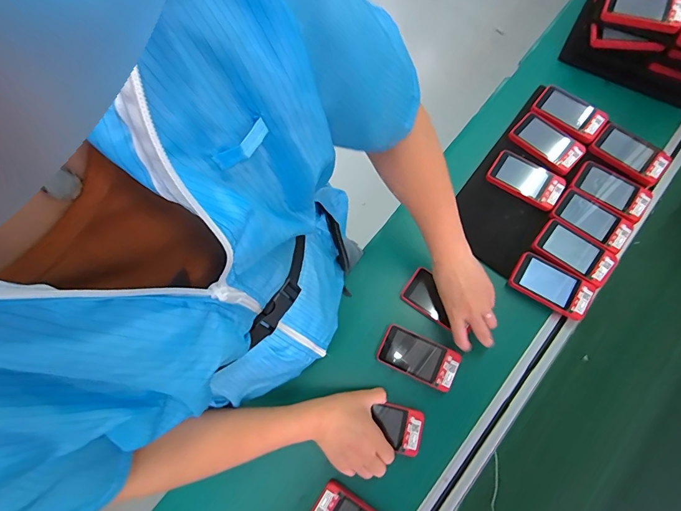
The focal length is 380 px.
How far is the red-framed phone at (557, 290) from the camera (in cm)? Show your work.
Edge pixels: (515, 266), (590, 306)
True size across the view ≈ 13.4 cm
Size in pixels = √((590 - 515)² + (306 - 266)²) = 85 px
Distance from the camera = focal length · true size / size in pixels = 380 · 13.4 / 85 = 59.9 cm
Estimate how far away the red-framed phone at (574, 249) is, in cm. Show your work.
Edge pixels: (539, 233), (610, 274)
True size across the view ≈ 13.3 cm
Size in pixels = √((610 - 539)² + (274 - 233)²) = 82 px
Distance from the camera = focal length · true size / size in pixels = 380 · 13.3 / 82 = 61.6 cm
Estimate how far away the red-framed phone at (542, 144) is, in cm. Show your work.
Edge pixels: (518, 123), (576, 163)
True size across the view ≈ 12.3 cm
Size in pixels = √((576 - 518)² + (163 - 123)²) = 70 px
Distance from the camera = focal length · true size / size in pixels = 380 · 12.3 / 70 = 66.8 cm
